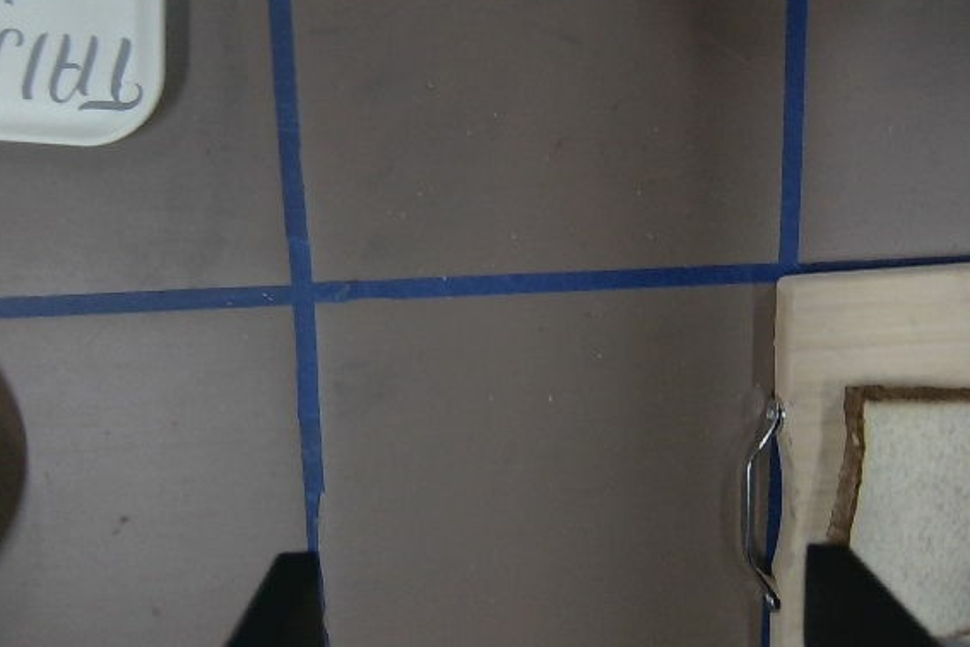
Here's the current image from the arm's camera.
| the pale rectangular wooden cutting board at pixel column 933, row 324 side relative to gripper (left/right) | right |
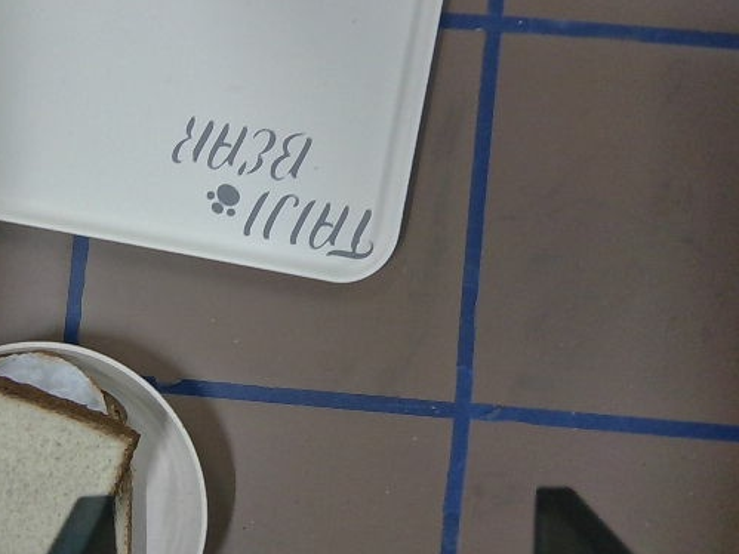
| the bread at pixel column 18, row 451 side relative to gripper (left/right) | left |
